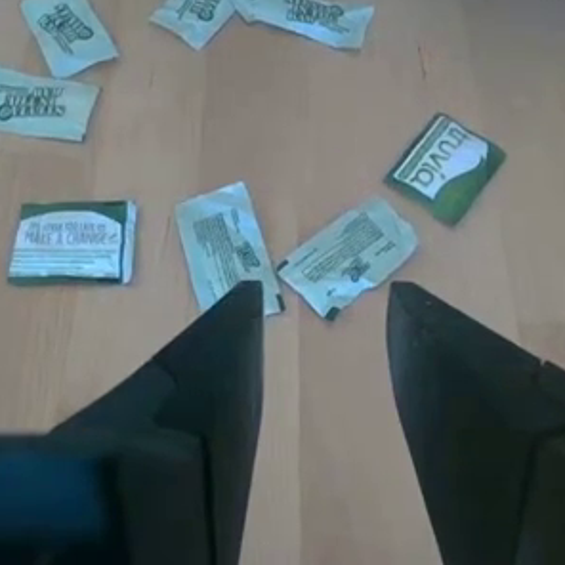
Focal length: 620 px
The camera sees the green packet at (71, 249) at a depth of 10.6 inches.
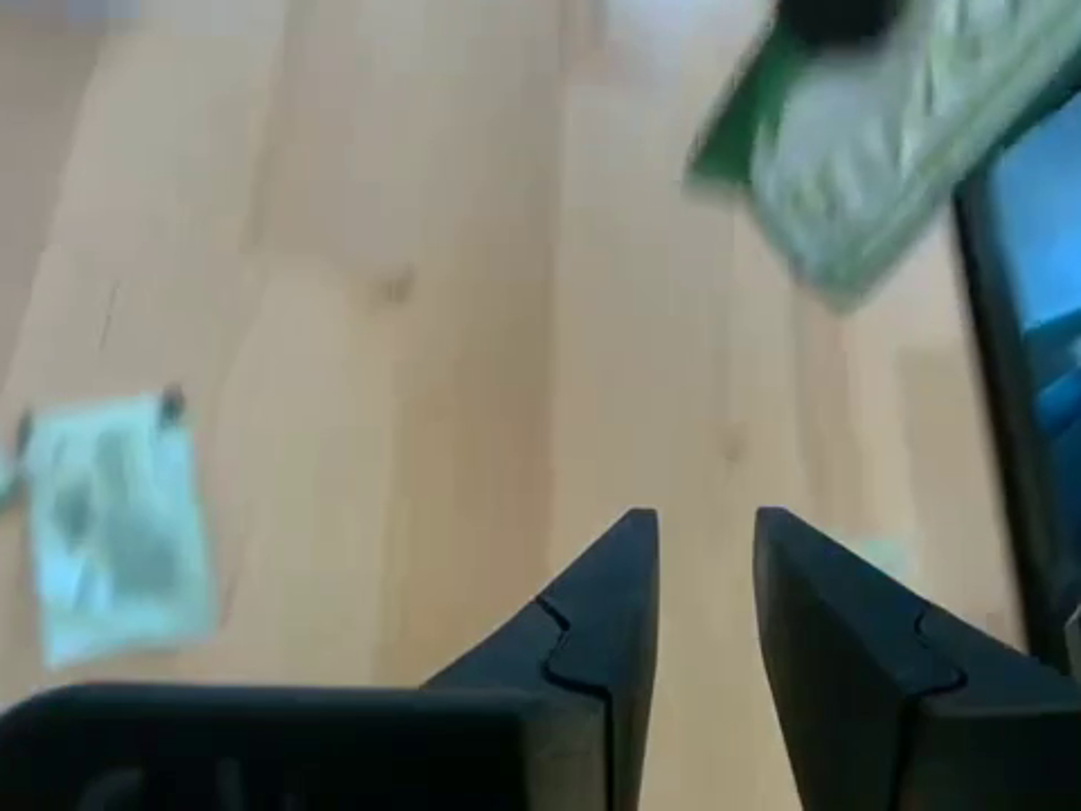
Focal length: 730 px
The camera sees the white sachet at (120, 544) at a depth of 6.9 inches.
